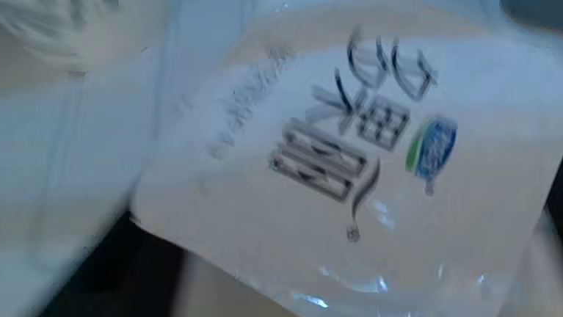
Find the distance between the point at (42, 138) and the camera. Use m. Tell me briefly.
Along the camera's viewing axis, the point at (42, 138) is 0.161 m out.
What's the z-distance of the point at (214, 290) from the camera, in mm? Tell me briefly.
The camera is separated from the point at (214, 290) by 136 mm.
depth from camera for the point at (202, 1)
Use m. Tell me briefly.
The distance between the lens and the point at (202, 1) is 0.186 m.
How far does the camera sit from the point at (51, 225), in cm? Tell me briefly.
Seen from the camera, the point at (51, 225) lies at a depth of 14.7 cm.
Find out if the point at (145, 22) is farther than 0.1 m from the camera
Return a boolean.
true
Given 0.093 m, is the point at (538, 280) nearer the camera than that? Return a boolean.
false
